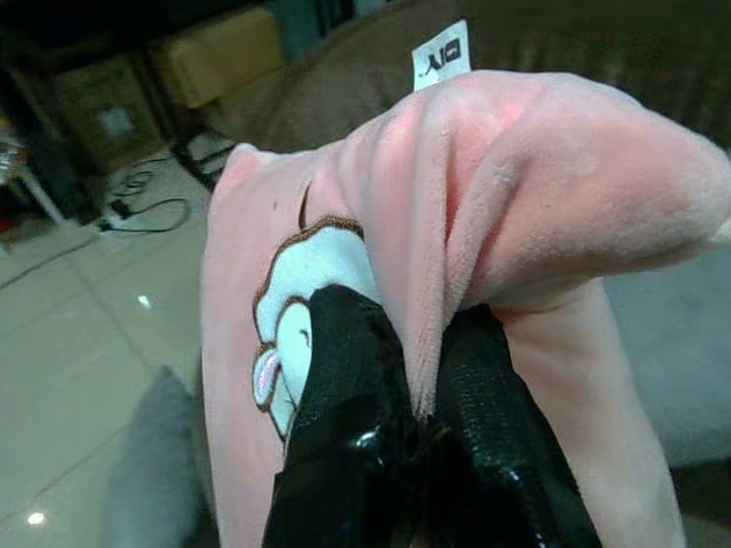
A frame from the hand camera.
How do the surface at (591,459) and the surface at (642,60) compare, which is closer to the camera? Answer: The surface at (591,459).
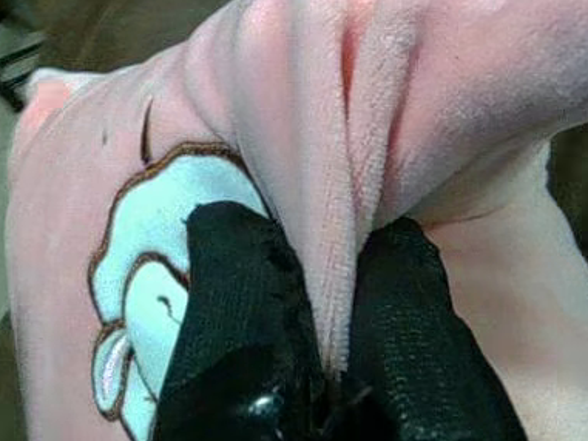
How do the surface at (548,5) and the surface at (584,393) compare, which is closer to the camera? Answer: The surface at (548,5).
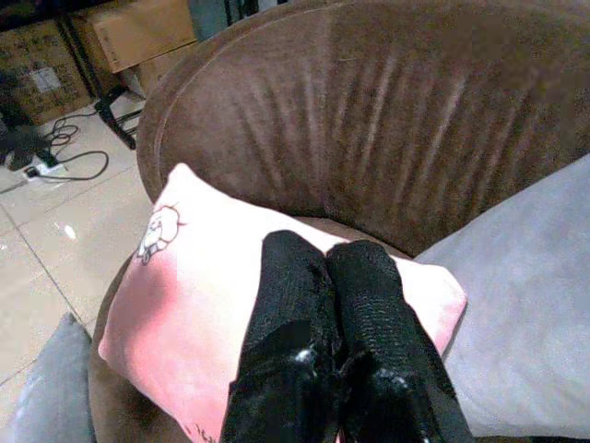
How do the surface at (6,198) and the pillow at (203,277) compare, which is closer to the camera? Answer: The pillow at (203,277).
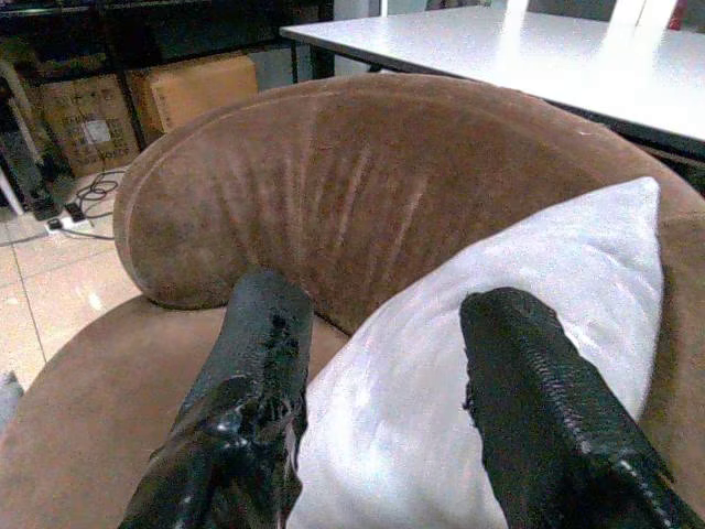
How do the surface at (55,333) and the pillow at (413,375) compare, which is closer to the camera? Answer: The pillow at (413,375).
